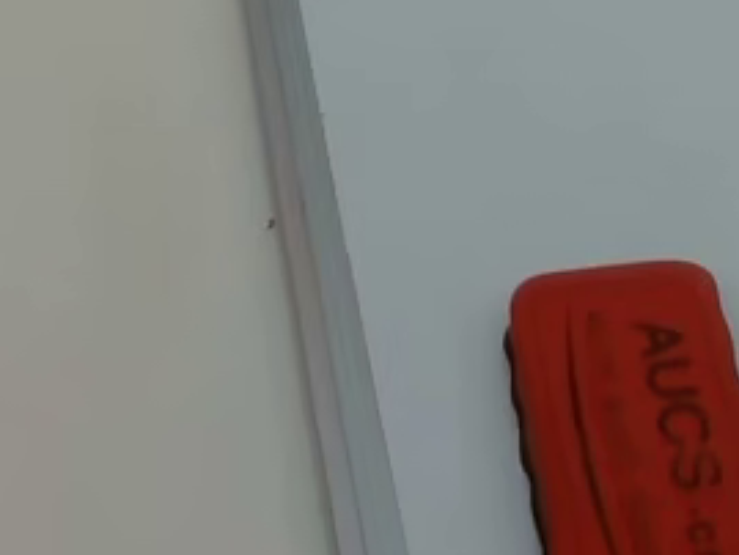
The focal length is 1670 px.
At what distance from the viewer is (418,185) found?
0.510 m

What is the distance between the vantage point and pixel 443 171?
1.685 ft

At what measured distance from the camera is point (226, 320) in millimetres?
483

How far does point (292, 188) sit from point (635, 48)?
124 millimetres

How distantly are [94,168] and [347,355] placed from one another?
104mm

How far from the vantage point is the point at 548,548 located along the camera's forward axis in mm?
421

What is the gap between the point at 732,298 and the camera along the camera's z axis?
48.5 centimetres

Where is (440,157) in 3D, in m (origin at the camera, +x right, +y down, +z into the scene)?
(0.022, -0.037, 0.516)

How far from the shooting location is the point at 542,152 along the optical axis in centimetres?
51.7

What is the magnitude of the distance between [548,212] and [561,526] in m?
0.117

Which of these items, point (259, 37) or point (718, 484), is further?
point (259, 37)

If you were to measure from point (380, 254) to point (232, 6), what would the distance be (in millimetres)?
114

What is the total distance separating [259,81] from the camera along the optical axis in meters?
0.534

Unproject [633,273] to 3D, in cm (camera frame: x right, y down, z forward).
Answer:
(7.3, -0.1, 46.0)

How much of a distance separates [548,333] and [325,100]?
12.4cm

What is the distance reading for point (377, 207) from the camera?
19.92 inches

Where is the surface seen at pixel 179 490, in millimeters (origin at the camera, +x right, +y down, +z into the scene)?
(-50, 57, 451)

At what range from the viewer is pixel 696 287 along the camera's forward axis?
1.496ft

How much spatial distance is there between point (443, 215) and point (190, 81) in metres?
0.097

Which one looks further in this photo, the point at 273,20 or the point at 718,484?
the point at 273,20
